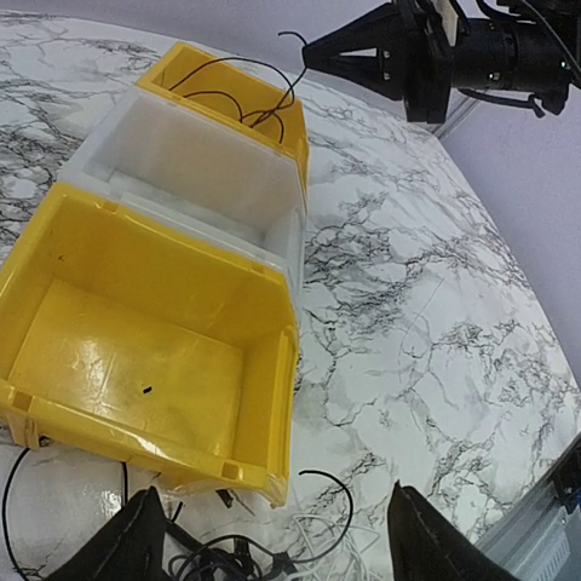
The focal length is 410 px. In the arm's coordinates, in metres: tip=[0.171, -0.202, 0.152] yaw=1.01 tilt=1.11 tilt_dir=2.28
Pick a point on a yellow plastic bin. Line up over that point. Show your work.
Yellow plastic bin: at (126, 339)
Going straight down, the gripper lands at: (147, 523)
Gap right in the picture ≈ -0.026 m
Gap up in the picture ≈ 0.110 m
Picture right, in the arm's axes = (cos(yaw), sin(yaw)) = (cos(1.01), sin(1.01)) = (0.532, 0.847)
Picture up, in the arm's axes = (-sin(yaw), cos(yaw)) = (-0.847, 0.532)
Move = gap right × picture right + gap up × picture up = -0.026 × (0.532, 0.847) + 0.110 × (-0.847, 0.532) = (-0.107, 0.036) m
Goal = tip + move = (0.171, -0.202) + (-0.107, 0.036) = (0.064, -0.166) m
Distance to move = √((-0.107)² + 0.036²) = 0.113 m
Lined up to begin with (within 0.02 m)? 0.113 ≥ 0.02, so no
